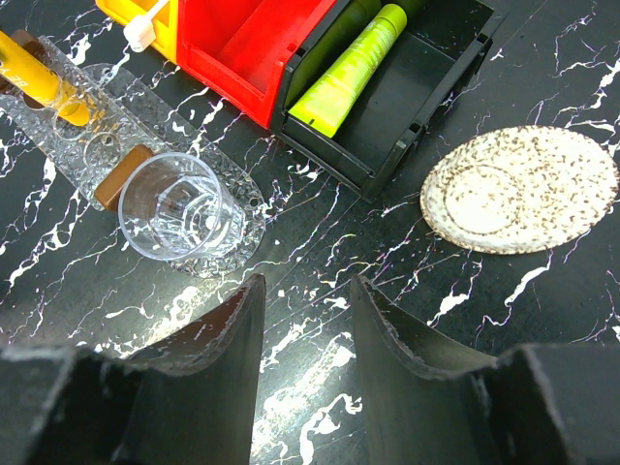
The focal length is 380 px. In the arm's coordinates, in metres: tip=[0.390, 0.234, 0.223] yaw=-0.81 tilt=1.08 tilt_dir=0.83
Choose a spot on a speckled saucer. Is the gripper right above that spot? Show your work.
Speckled saucer: at (518, 189)
Where the gripper would land: (339, 303)
Gap right in the picture ≈ 0.164 m
Gap up in the picture ≈ 0.100 m
Picture right, in the arm's axes = (cos(yaw), sin(yaw)) = (cos(-0.81), sin(-0.81)) = (0.689, -0.724)
Picture up, in the arm's axes = (-sin(yaw), cos(yaw)) = (0.724, 0.689)
Move = gap right * picture right + gap up * picture up = 0.164 * (0.689, -0.724) + 0.100 * (0.724, 0.689) = (0.185, -0.050) m
New position = tip + move = (0.390, 0.234) + (0.185, -0.050) = (0.575, 0.184) m
Length of the move = sqrt(0.185^2 + (-0.050)^2) = 0.192 m
Lined up (within 0.02 m)? 0.192 >= 0.02, so no
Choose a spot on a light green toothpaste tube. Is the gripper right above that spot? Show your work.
Light green toothpaste tube: at (354, 68)
Where the gripper would land: (339, 303)
Gap right in the picture ≈ 0.019 m
Gap up in the picture ≈ 0.206 m
Picture right, in the arm's axes = (cos(yaw), sin(yaw)) = (cos(-0.81), sin(-0.81)) = (0.689, -0.724)
Picture up, in the arm's axes = (-sin(yaw), cos(yaw)) = (0.724, 0.689)
Move = gap right * picture right + gap up * picture up = 0.019 * (0.689, -0.724) + 0.206 * (0.724, 0.689) = (0.162, 0.128) m
New position = tip + move = (0.390, 0.234) + (0.162, 0.128) = (0.552, 0.362) m
Length of the move = sqrt(0.162^2 + 0.128^2) = 0.206 m
Lined up (within 0.02 m)? 0.206 >= 0.02, so no
